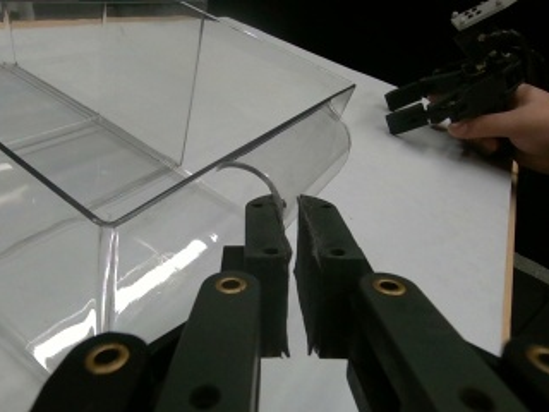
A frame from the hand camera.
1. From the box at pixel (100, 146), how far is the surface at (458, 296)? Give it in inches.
10.1
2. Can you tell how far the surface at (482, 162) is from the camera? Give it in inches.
17.2
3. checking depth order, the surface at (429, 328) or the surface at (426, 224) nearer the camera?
surface at (429, 328)
